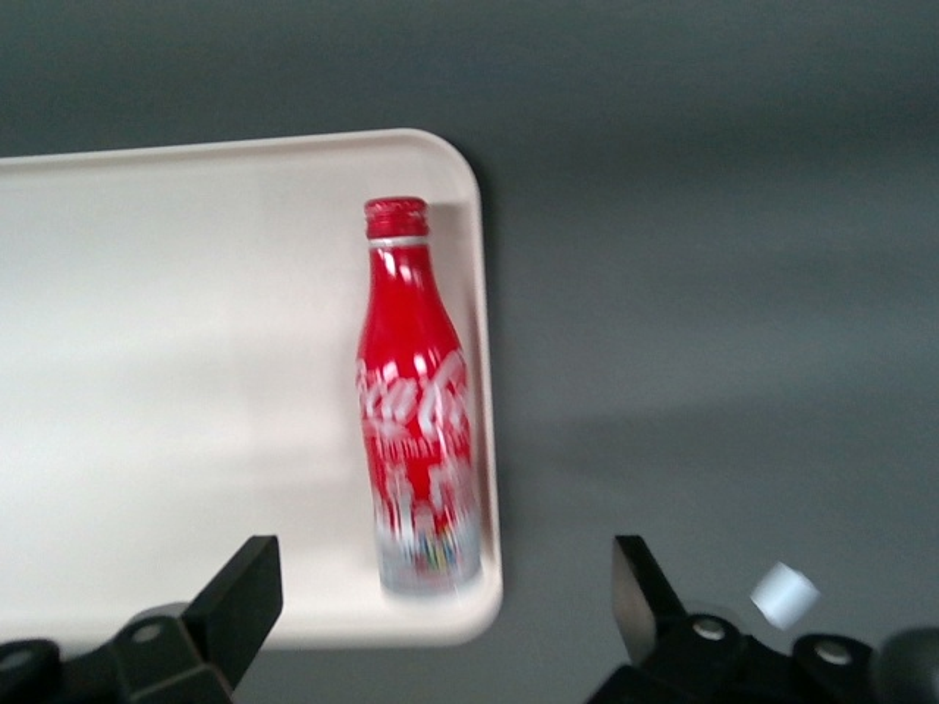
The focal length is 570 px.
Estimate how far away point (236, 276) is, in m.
0.29
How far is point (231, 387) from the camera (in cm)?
30.4
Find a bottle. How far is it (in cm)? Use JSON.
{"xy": [415, 440], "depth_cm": 25.7}
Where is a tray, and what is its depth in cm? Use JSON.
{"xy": [176, 367], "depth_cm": 30.3}
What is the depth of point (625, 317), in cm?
29.0
